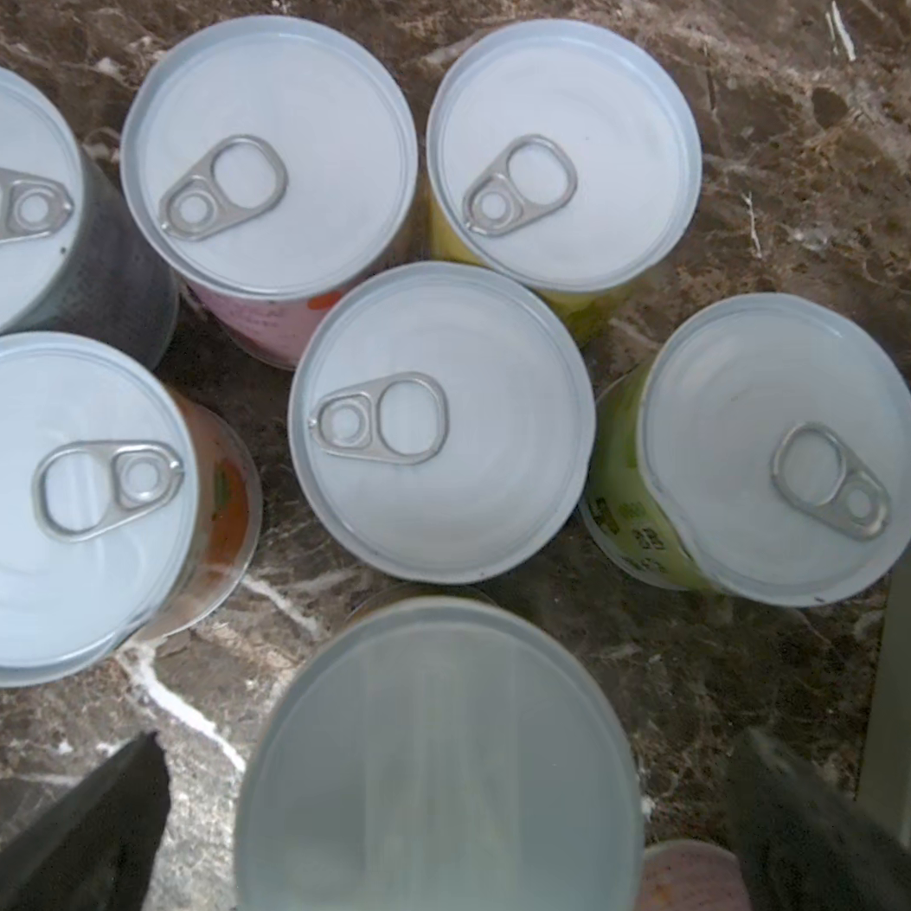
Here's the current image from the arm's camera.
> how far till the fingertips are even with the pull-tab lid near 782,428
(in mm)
71
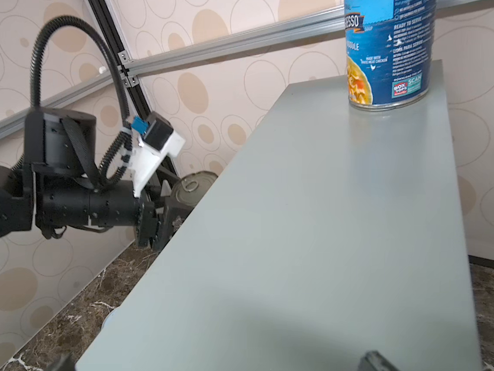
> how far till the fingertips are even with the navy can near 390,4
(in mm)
254
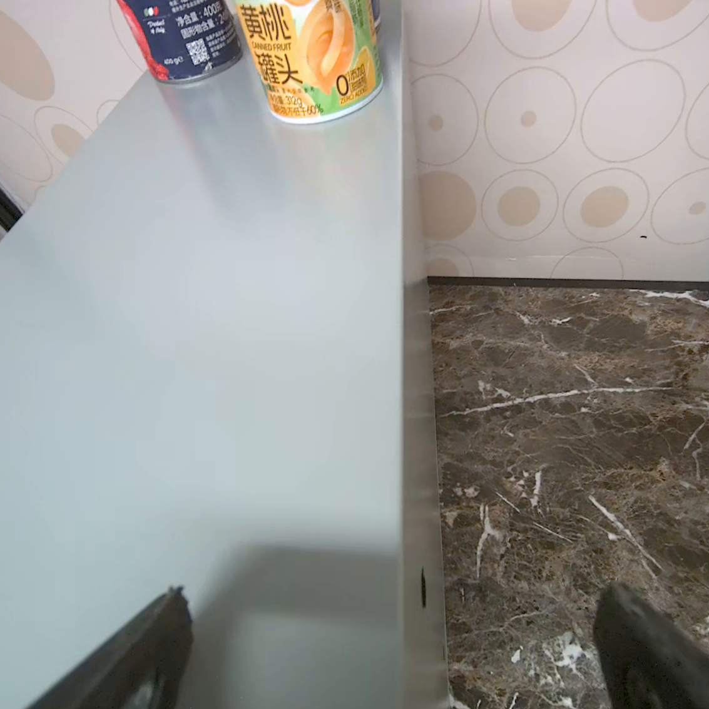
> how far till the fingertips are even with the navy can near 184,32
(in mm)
295
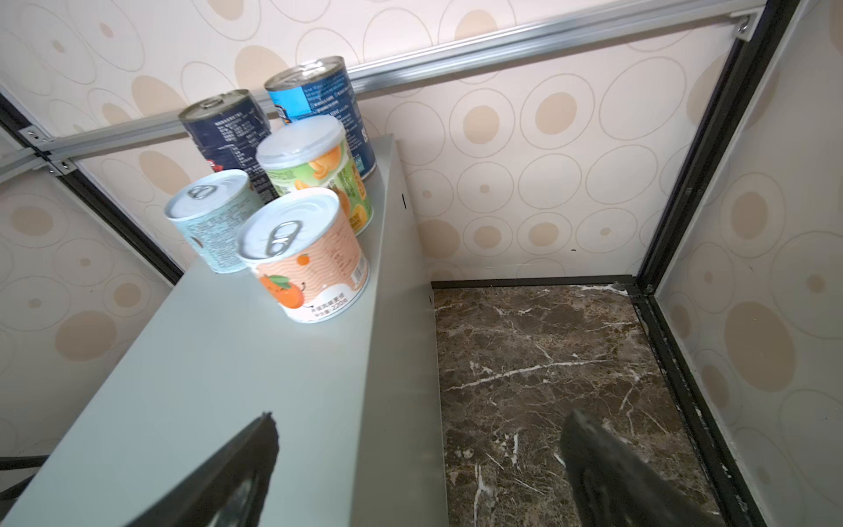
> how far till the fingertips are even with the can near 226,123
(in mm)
260
